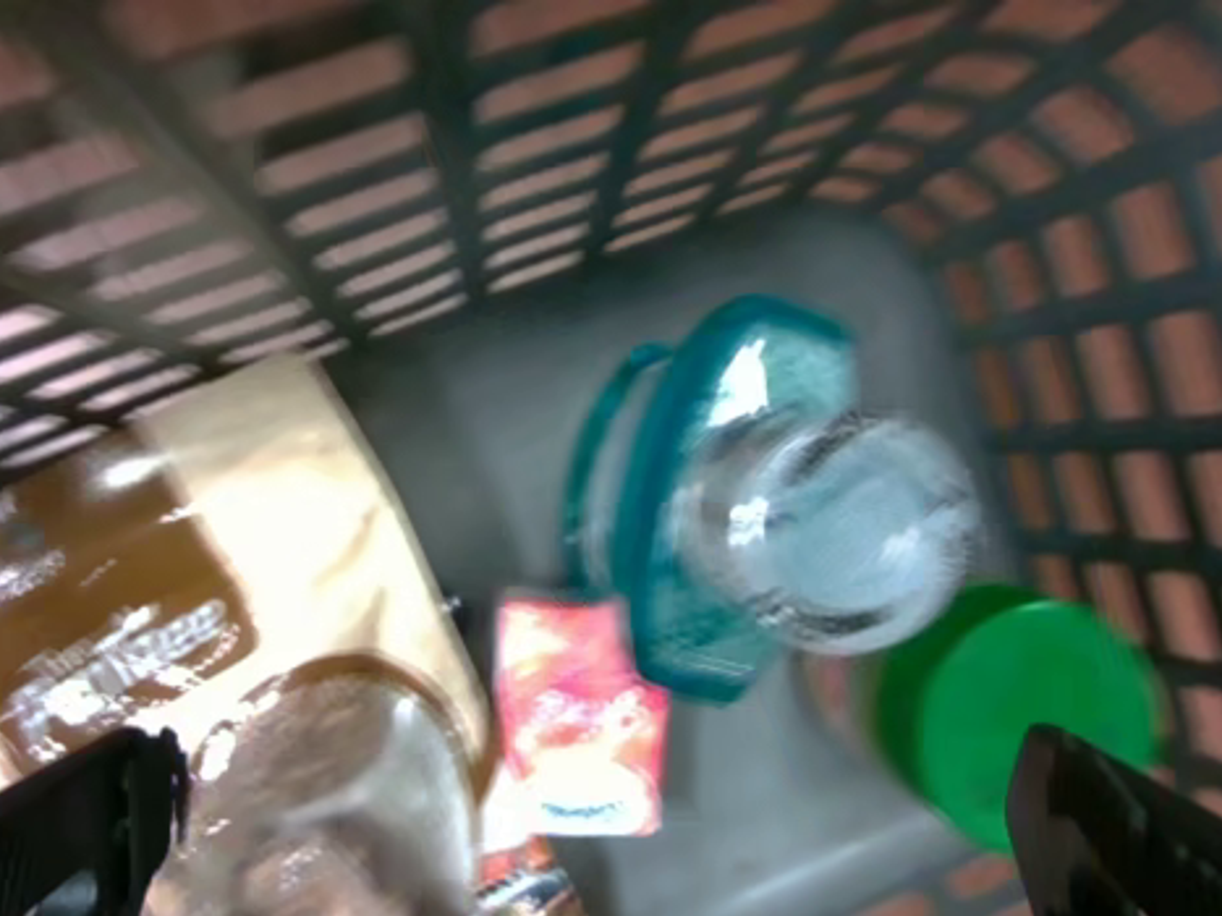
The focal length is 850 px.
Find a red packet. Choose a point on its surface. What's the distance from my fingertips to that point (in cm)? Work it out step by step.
Where the fingertips would meet: pixel (581, 774), depth ≈ 9.5 cm
Red packet: pixel (584, 715), depth ≈ 24.9 cm
Ahead = object depth - fingertip depth = 24.9 - 9.5 = 15.4 cm
Right of the fingertips ≈ -0.1 cm
Down from the fingertips ≈ 3.7 cm
Distance = √(ahead² + right² + down²) = √(15.4² + (-0.1)² + 3.7²) = 15.8 cm
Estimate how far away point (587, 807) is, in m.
0.254
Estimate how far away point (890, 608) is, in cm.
10.6
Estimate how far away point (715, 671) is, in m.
0.150
